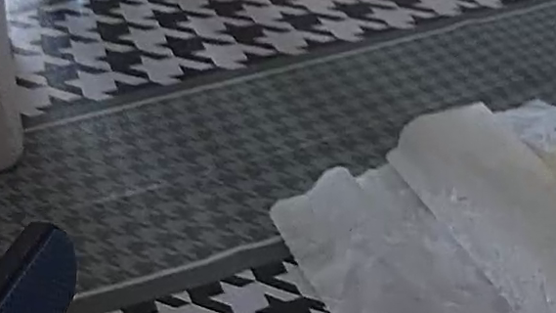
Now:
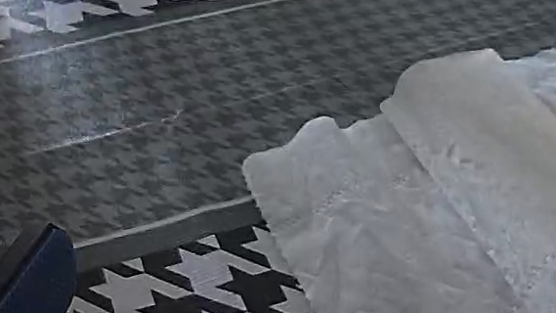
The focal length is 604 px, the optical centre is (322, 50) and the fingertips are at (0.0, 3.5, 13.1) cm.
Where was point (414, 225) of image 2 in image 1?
[421, 254]
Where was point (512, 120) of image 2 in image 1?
[500, 163]
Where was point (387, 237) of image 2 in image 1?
[399, 264]
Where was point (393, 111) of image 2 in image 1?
[398, 161]
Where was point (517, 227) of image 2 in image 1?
[509, 251]
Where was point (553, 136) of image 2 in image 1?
[537, 174]
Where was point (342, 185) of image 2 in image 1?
[357, 224]
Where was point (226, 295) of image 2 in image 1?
out of view
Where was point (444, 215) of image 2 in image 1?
[446, 245]
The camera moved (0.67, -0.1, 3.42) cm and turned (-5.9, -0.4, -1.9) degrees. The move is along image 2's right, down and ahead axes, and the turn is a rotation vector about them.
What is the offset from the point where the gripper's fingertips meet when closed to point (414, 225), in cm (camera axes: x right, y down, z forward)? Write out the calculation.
Same point in image 1: (421, 254)
Lens distortion: too large to triangulate
Depth by eye ≈ 18.1 cm
Right of the camera ≈ 2.9 cm
Down from the camera ≈ 5.4 cm
From the fingertips = (right, down, depth) - fingertips = (2.9, 5.4, 18.1) - (0.0, 3.5, 13.1) = (2.9, 1.9, 5.0) cm
Is that point where the fingertips would close? no
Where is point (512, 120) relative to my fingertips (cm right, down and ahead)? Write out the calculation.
Same point in image 1: (500, 163)
Lens distortion: too large to triangulate
Depth by eye ≈ 19.5 cm
Right of the camera ≈ 6.4 cm
Down from the camera ≈ 2.4 cm
From the fingertips = (right, down, depth) - fingertips = (6.4, 2.4, 19.5) - (0.0, 3.5, 13.1) = (6.4, -1.1, 6.4) cm
Is that point where the fingertips would close? no
